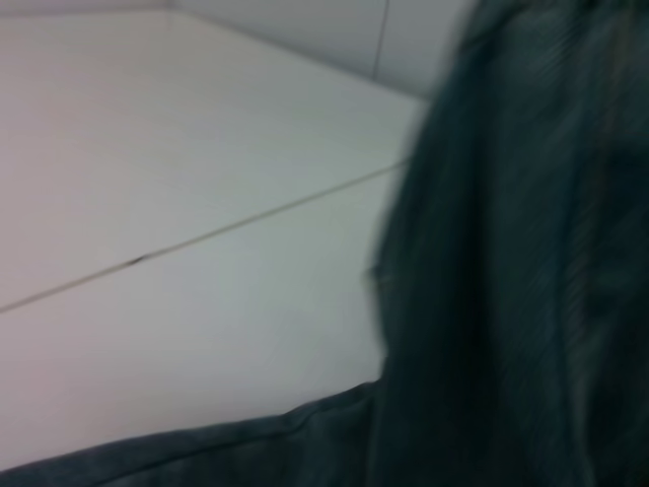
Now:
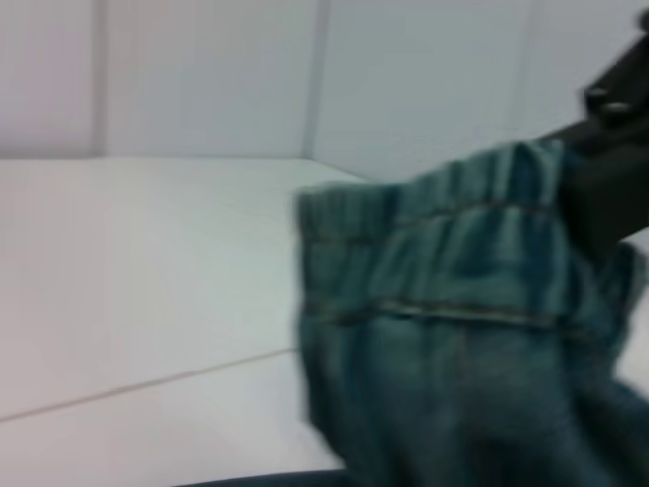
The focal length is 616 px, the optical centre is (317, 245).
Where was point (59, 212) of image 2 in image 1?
out of view
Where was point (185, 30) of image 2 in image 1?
out of view
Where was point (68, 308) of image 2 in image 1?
out of view
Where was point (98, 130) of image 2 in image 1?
out of view
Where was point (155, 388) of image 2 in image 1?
out of view
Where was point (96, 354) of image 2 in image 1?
out of view
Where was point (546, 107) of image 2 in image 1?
out of view
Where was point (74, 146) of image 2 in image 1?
out of view
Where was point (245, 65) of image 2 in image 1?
out of view
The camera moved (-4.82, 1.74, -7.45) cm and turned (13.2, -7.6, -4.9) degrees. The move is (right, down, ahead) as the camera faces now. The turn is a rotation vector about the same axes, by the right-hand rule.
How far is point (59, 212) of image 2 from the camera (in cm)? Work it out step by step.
Same point in image 1: out of view, so can't triangulate
Depth by eye: about 64.7 cm
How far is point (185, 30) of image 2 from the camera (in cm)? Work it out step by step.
Same point in image 1: out of view, so can't triangulate
Depth by eye: about 93.4 cm
